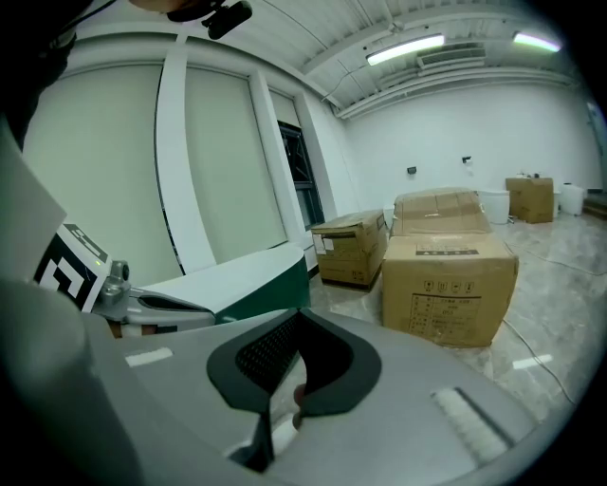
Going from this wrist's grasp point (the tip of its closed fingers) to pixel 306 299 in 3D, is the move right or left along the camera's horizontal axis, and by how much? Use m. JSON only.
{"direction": "right", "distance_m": 0.039}

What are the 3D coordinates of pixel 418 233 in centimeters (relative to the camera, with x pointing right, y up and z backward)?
(63.3, 4.6, -63.8)

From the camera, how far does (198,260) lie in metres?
0.76

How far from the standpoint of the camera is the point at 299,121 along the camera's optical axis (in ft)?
5.81

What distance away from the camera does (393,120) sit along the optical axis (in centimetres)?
192.4

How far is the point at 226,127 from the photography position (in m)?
1.01

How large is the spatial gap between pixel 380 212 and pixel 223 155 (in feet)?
4.93

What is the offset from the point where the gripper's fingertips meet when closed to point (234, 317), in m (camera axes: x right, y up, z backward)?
(-0.157, -0.138, -0.213)

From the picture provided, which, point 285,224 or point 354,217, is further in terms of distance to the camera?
point 285,224

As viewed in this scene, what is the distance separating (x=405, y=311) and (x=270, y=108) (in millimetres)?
1949

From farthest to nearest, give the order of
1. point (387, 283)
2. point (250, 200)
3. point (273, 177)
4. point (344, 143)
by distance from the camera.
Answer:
1. point (344, 143)
2. point (273, 177)
3. point (250, 200)
4. point (387, 283)

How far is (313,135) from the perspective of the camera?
1.73 meters

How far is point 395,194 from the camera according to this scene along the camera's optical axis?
7.819 ft

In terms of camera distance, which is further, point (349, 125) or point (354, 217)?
point (349, 125)

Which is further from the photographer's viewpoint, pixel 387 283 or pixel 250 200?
pixel 250 200

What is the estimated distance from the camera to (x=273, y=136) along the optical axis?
1.20 meters

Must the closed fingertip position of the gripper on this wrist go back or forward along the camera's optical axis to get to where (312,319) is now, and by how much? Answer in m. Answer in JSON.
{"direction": "back", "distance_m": 0.019}

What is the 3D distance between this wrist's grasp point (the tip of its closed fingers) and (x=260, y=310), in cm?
34.5

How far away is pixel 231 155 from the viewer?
42.25 inches

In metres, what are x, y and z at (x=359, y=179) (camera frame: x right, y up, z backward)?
(1.200, 1.237, -2.626)

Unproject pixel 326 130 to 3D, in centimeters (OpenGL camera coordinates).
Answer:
(42.0, 174.7, -191.1)

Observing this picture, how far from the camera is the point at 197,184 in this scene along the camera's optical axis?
885mm

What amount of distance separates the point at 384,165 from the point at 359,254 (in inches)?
94.44

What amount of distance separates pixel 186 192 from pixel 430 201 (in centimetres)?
144.7

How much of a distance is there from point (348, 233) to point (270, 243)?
72.9cm

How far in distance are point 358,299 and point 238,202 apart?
1.21 m

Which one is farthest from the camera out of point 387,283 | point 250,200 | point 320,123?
point 320,123
